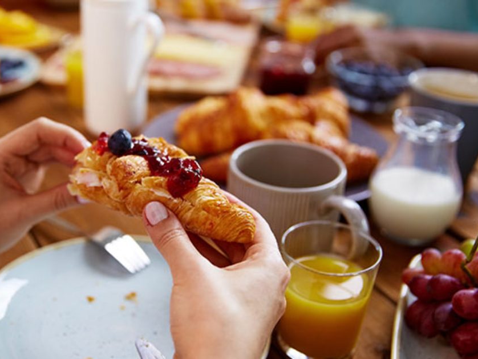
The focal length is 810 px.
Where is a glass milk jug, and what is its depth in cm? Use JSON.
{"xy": [418, 177], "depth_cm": 76.1}
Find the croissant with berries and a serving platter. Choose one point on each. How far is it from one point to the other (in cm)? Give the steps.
Croissant with berries: pixel (157, 181), depth: about 59.7 cm
Serving platter: pixel (356, 136), depth: about 91.0 cm
Gap across the image: about 22.8 cm
Depth gap = 91.0 - 59.7 = 31.3 cm
Straight-line distance = sqrt(gap across the image^2 + depth gap^2) = sqrt(22.8^2 + 31.3^2) = 38.7 cm
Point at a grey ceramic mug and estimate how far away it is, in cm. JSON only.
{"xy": [291, 184], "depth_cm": 73.8}
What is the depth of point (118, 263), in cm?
68.9
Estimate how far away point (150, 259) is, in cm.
69.0
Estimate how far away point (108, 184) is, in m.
0.62
